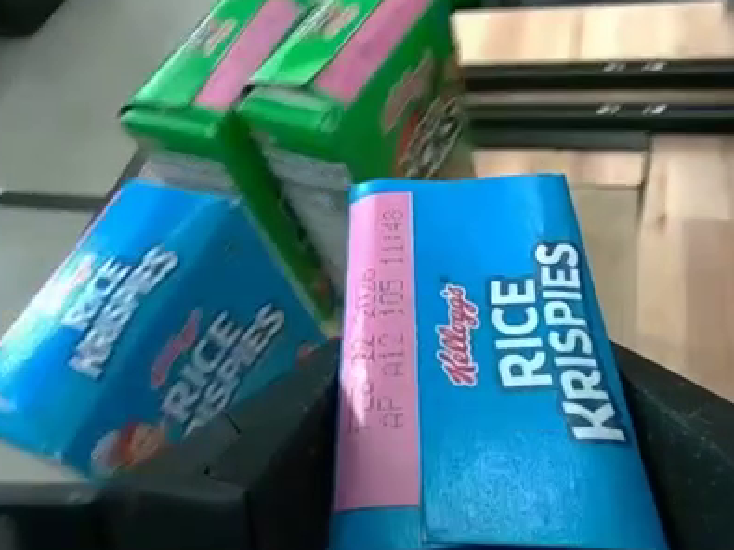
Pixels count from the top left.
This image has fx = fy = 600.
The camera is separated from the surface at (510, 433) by 7.8cm.
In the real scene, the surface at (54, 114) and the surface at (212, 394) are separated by 262.1cm, point to point.
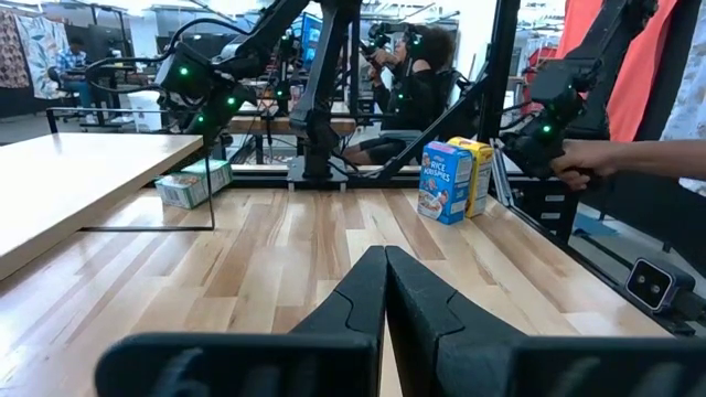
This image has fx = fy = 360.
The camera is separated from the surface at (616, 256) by 241.6cm.
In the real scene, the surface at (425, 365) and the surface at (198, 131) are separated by 61.7cm, point to point.
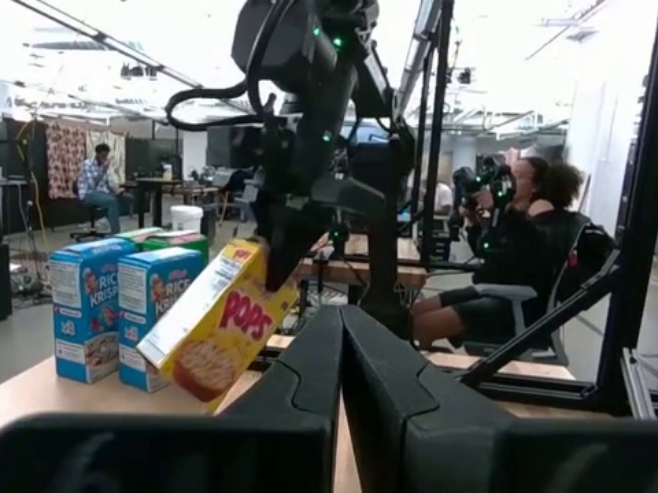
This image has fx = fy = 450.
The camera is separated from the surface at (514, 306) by 192.4cm.
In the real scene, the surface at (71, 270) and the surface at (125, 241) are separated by 6.7cm, point to point.
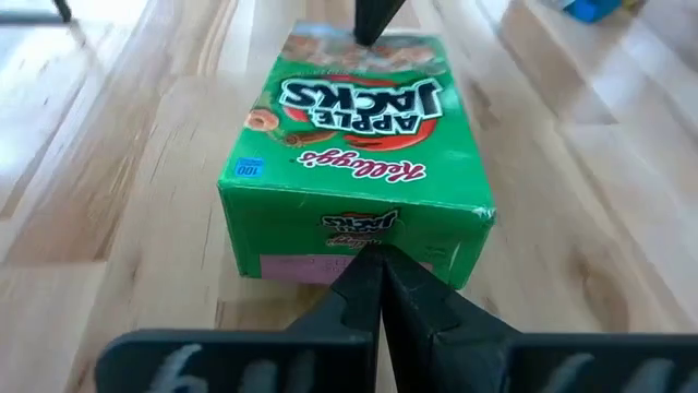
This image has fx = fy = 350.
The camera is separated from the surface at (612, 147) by 20.3cm.
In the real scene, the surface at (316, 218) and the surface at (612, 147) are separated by 19.5cm, point to point.
